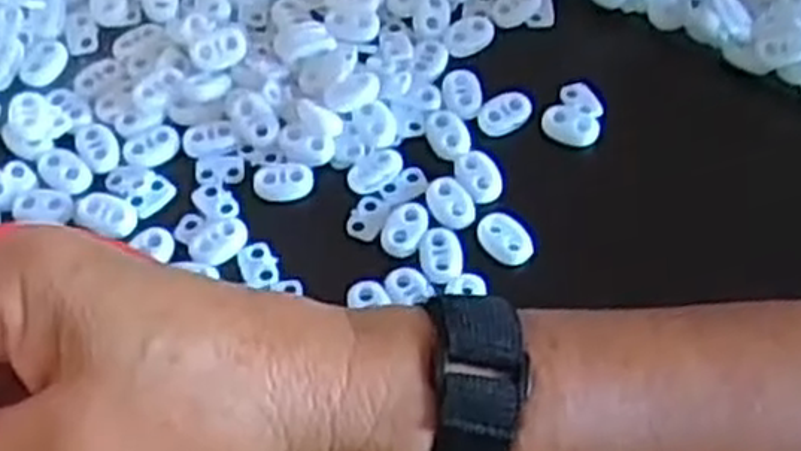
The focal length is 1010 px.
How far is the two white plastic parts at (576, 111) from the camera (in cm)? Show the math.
Edge pixels: (576, 82), (576, 148)
Actual span ≈ 2.6 cm
Span in pixels = 148 − 82 = 66 px
Distance = focal length × actual span / span in pixels = 1010 × 2.6 / 66 = 39.8 cm
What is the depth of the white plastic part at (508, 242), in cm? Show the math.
Edge pixels: (482, 217), (527, 261)
Actual span ≈ 2.3 cm
Span in pixels = √((527 − 482)² + (261 − 217)²) = 63 px
Distance = focal length × actual span / span in pixels = 1010 × 2.3 / 63 = 36.9 cm
